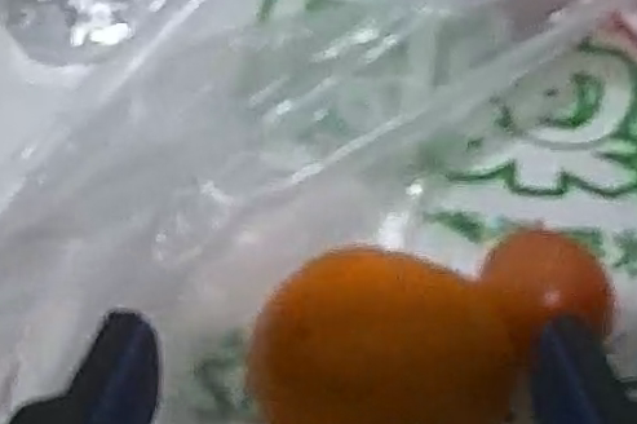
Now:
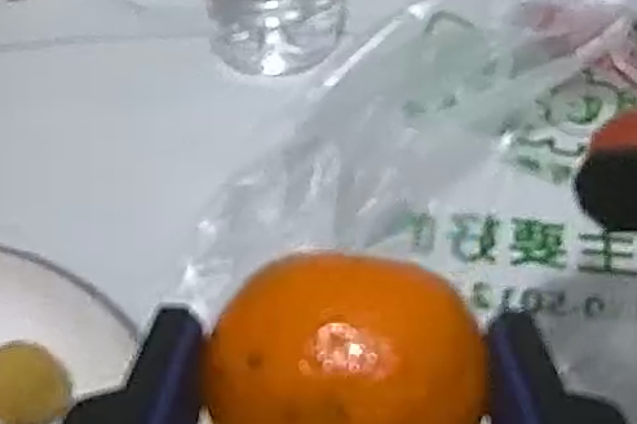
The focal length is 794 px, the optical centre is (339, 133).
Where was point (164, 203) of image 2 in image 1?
out of view
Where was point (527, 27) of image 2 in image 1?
out of view
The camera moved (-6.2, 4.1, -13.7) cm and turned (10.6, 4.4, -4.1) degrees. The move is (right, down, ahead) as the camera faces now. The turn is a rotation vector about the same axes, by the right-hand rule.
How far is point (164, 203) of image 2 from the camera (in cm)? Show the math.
Same point in image 1: out of view, so can't triangulate
Estimated depth: about 29.1 cm
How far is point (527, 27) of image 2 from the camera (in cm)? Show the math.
Same point in image 1: out of view, so can't triangulate
Estimated depth: about 30.8 cm
